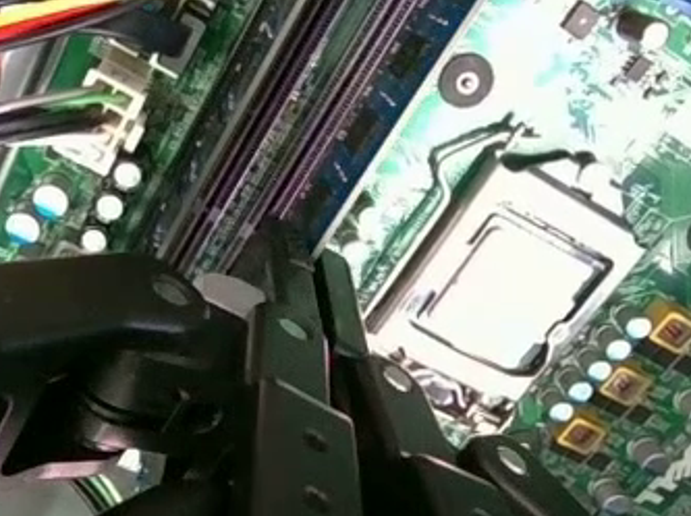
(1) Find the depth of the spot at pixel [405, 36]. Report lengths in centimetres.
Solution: 17.9 cm
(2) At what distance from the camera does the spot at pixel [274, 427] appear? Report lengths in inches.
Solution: 3.7 in
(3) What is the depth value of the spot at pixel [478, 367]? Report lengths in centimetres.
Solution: 21.5 cm
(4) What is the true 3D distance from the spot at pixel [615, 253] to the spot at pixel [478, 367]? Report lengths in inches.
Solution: 1.7 in
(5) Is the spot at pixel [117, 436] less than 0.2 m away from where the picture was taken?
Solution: Yes
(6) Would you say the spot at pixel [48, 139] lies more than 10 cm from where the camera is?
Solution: Yes
